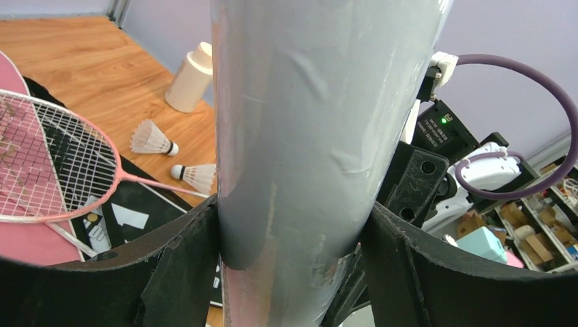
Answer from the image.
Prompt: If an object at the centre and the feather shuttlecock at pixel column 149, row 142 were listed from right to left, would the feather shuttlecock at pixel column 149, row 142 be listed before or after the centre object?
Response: after

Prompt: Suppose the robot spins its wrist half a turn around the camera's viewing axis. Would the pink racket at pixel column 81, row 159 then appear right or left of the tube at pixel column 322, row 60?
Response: right

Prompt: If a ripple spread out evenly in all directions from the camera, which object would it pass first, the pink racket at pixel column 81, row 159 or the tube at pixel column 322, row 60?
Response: the tube

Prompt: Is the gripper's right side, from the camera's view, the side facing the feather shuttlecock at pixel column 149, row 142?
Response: no

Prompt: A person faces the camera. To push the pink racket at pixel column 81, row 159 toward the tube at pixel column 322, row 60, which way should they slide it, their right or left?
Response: left

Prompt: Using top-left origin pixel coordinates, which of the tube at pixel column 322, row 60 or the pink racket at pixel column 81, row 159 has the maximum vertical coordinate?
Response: the pink racket

